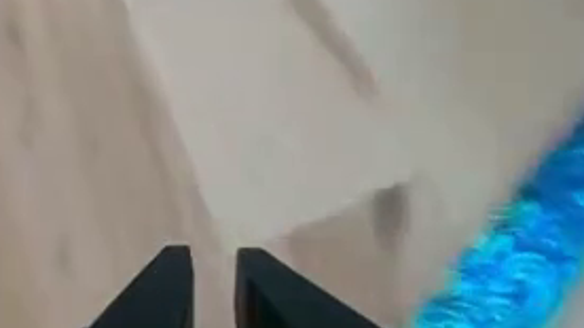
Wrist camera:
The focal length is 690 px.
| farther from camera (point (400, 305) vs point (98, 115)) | Point (98, 115) |
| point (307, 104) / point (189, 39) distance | 35 mm |
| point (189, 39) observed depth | 169 mm |
